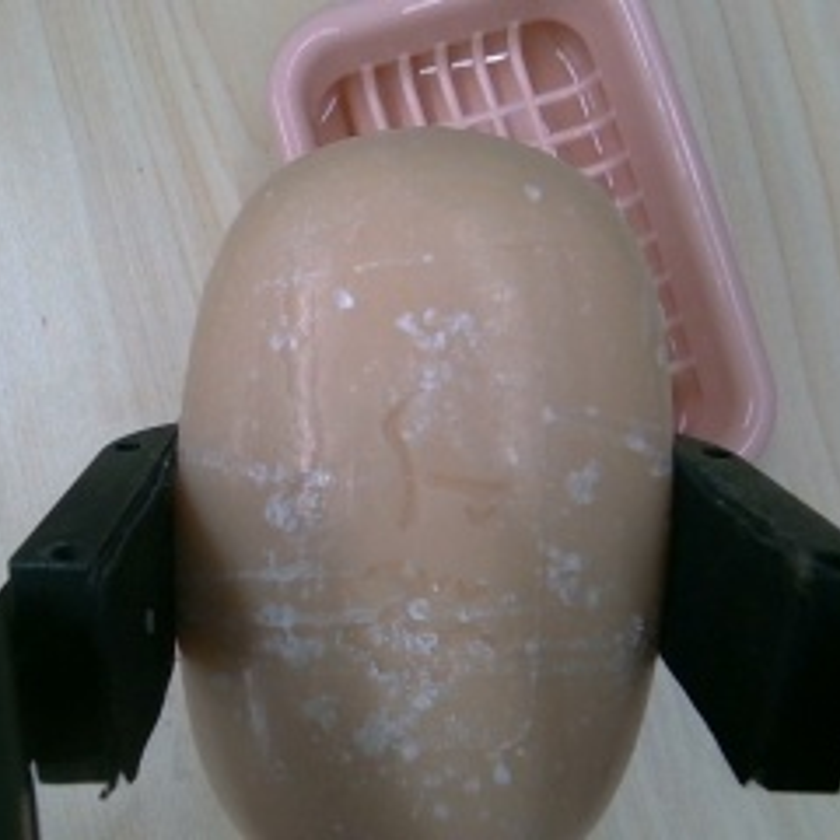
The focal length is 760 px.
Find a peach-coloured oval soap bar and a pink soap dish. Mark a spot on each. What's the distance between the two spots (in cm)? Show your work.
Peach-coloured oval soap bar: pixel (425, 463), depth ≈ 7.2 cm
Pink soap dish: pixel (533, 71), depth ≈ 17.0 cm
Difference in the image plane ≈ 9.0 cm
Depth difference = 17.0 − 7.2 = 9.8 cm
Distance = √(difference in the image plane² + depth difference²) = √(9.0² + 9.8²) = 13.3 cm
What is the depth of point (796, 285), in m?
0.191
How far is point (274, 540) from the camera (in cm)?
7.5
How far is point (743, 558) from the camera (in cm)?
7.3
